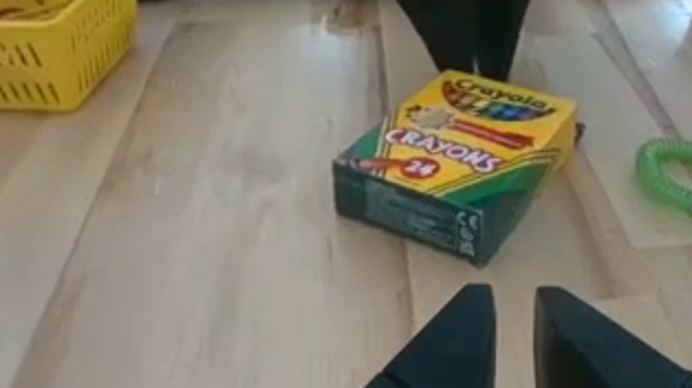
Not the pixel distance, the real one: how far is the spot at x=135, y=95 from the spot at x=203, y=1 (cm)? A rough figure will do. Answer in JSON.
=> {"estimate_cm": 14}
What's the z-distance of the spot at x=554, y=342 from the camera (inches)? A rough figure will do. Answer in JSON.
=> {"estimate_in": 3}
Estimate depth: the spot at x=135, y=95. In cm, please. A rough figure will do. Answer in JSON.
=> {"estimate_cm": 42}
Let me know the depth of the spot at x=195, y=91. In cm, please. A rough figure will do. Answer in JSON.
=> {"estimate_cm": 42}
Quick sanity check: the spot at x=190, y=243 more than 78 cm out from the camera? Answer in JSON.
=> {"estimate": false}
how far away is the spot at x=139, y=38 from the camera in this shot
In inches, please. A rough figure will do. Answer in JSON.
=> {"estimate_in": 19}
